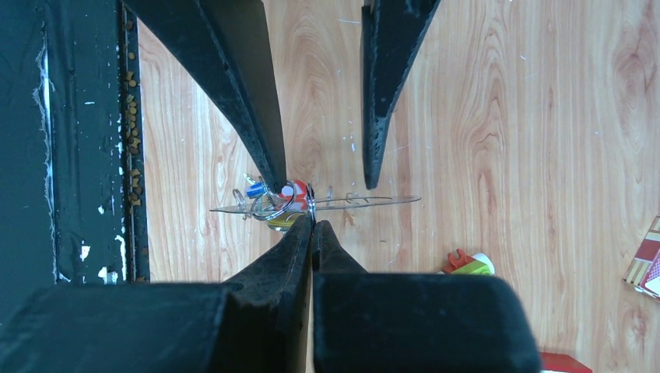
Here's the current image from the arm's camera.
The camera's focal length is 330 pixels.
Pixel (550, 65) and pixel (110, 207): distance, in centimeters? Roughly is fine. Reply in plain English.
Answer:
In the real scene, pixel (550, 65) and pixel (110, 207) are separated by 50 centimeters, point to point.
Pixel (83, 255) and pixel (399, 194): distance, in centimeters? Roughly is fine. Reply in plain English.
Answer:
In the real scene, pixel (83, 255) and pixel (399, 194) are separated by 32 centimeters, point to point.
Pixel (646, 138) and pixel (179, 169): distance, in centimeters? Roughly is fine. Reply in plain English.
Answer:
In the real scene, pixel (646, 138) and pixel (179, 169) are separated by 53 centimeters, point to point.
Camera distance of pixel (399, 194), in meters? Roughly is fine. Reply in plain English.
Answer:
From the lens, pixel (399, 194) is about 0.36 meters away.
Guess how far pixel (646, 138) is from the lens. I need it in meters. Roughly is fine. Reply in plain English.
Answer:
The distance from the camera to pixel (646, 138) is 0.39 meters.
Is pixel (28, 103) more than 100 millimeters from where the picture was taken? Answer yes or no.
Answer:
Yes.
